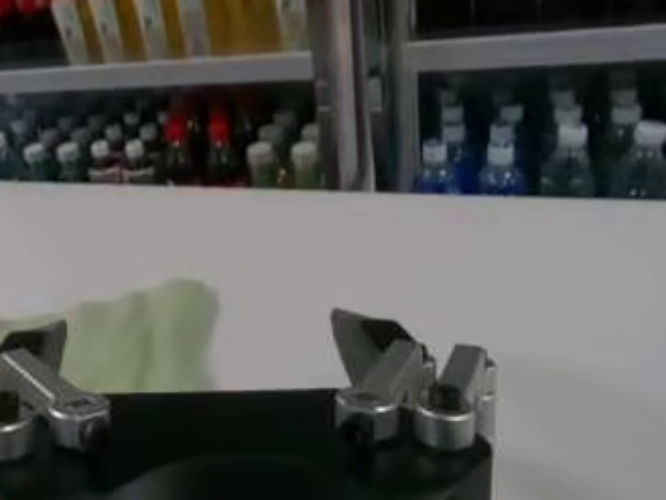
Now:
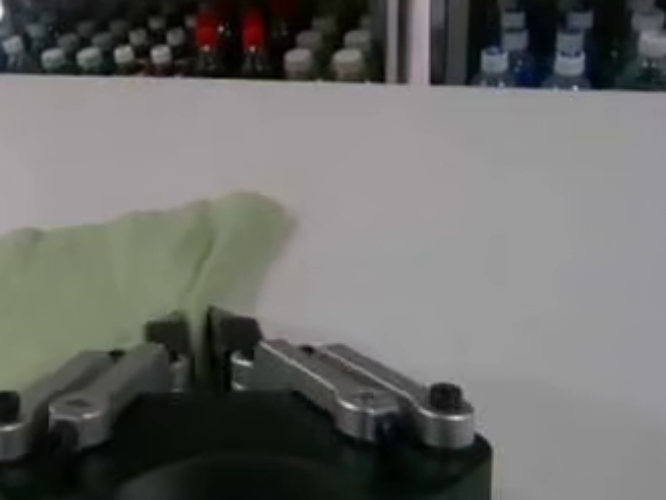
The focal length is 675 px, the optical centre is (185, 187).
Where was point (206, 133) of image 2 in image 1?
[151, 233]
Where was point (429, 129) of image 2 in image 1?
[330, 227]
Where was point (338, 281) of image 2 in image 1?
[244, 355]
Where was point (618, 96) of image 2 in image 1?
[480, 198]
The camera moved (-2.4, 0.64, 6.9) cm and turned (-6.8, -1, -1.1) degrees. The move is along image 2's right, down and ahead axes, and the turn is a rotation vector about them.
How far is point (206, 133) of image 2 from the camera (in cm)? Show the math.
Same point in image 1: (151, 233)
Lens distortion: small
With the camera's turn undone = (151, 233) rotated by (6.8, 1, 1.1) degrees = (163, 152)
Parallax in x = 163 - 206 = -43 px
Pixels from centre = 163 - 185 = -22 px
Depth = (focal length * move right - pixels from centre * move ahead) / parallax = (675 * (-2.4) - (-22) * 6.9) / (-43) = (-1620 - (-151.8)) / (-43) = -1468.2 / (-43) = 34.1 cm
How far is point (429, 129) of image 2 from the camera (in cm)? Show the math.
Same point in image 1: (330, 227)
Lens distortion: small
With the camera's turn undone = (330, 227) rotated by (6.8, 1, 1.1) degrees = (342, 150)
Parallax in x = 342 - 429 = -87 px
Pixels from centre = 342 - 185 = 157 px
Depth = (focal length * move right - pixels from centre * move ahead) / parallax = (675 * (-2.4) - 157 * 6.9) / (-87) = (-1620 - 1083.3) / (-87) = -2703.3 / (-87) = 31.1 cm
